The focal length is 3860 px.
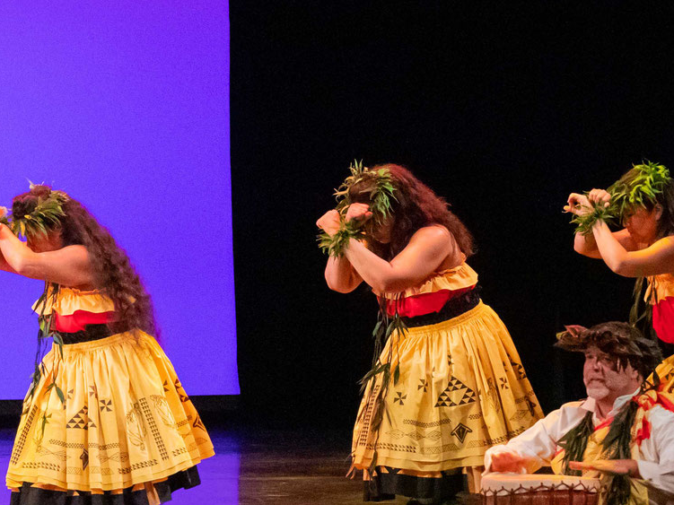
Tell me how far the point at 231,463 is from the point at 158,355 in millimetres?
3773

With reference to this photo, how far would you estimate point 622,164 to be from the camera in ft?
58.2

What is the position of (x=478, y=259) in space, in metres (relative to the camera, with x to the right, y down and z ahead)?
(0.68, 0.03, 18.42)

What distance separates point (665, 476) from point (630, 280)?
30.1 feet

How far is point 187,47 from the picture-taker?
18.3m

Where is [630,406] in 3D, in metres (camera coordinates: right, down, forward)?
(0.69, 0.36, 9.06)

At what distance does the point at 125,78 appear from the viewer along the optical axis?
1817cm

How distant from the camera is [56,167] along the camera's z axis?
18.0m

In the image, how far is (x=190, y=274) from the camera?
18397 mm

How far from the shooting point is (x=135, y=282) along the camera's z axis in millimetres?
11959

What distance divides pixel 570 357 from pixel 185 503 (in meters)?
4.30

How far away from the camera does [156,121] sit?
18246 millimetres

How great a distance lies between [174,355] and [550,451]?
9.16 metres

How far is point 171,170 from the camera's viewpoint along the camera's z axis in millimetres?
18276

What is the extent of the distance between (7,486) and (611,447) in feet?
14.0

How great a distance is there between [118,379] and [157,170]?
6.46 metres

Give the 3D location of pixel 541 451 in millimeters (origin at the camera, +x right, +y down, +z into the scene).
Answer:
(498, 485, 9412)

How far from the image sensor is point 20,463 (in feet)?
38.6
